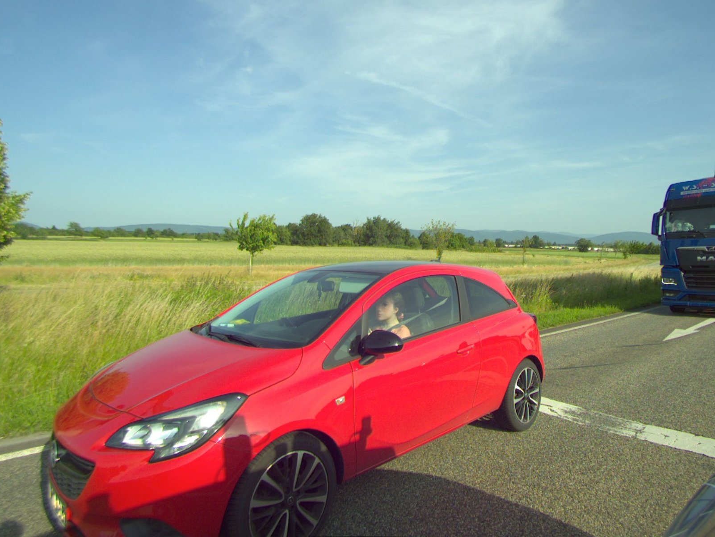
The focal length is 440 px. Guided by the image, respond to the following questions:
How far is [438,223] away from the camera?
124 feet

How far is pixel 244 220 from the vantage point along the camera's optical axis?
28.8 m

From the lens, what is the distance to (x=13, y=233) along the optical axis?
39.6ft

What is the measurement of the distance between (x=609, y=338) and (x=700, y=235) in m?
5.99

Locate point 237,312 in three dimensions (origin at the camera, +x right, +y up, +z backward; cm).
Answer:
(-98, -34, -363)

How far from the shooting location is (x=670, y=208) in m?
12.5

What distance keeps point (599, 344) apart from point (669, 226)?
24.0 feet

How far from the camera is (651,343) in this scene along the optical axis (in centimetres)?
784

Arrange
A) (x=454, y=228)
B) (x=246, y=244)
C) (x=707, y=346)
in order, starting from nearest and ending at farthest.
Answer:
(x=707, y=346) → (x=246, y=244) → (x=454, y=228)

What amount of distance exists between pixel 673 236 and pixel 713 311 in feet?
8.07

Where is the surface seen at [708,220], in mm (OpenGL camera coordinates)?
(10291, 1342, -12906)

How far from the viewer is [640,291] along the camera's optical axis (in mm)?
18792

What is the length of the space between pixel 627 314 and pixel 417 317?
995cm

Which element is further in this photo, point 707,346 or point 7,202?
point 7,202

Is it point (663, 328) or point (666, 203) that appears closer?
point (663, 328)

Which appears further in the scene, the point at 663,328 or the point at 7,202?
the point at 7,202

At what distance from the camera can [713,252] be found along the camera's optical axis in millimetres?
11604

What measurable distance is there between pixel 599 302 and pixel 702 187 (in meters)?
4.74

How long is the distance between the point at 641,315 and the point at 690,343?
416 centimetres

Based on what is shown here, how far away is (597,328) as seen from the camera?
9.67m

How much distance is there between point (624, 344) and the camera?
775cm

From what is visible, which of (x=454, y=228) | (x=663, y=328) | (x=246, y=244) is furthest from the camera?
(x=454, y=228)

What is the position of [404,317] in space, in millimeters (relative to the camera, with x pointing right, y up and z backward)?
(500, -500, -4784)
